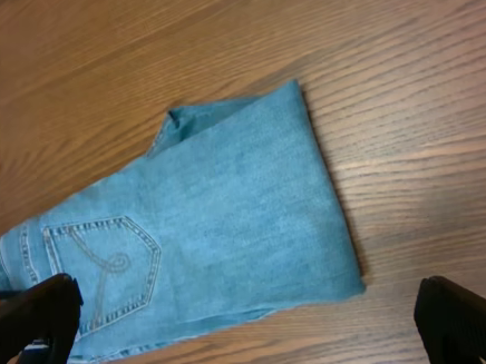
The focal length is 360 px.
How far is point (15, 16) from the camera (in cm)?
55.7
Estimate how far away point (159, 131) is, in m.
0.429
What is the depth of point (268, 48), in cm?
39.3
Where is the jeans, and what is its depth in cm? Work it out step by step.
Location: (200, 243)
Edges: (142, 155), (190, 336)
Size in pixels = √((190 - 142)² + (336 - 155)²) = 187 px
Real size ≈ 20.8 cm
Depth = focal length × real size / size in pixels = 360 × 20.8 / 187 = 40.0 cm
